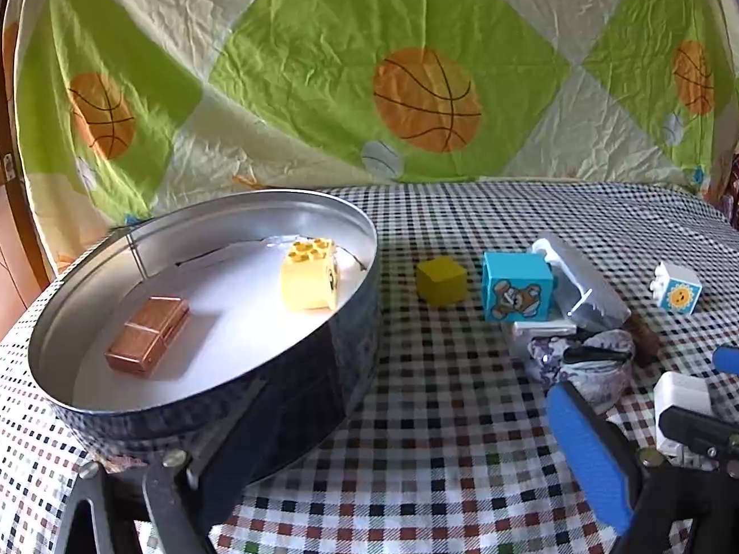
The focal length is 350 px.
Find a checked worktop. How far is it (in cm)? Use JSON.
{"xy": [456, 469], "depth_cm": 14.8}
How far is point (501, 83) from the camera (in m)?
0.421
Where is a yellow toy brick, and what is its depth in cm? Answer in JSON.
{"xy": [309, 274], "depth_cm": 22.1}
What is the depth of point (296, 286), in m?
0.219
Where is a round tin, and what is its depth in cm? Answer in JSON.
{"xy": [332, 356], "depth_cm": 14.4}
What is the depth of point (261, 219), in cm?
31.0
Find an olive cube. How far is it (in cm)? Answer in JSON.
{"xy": [442, 280], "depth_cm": 24.5}
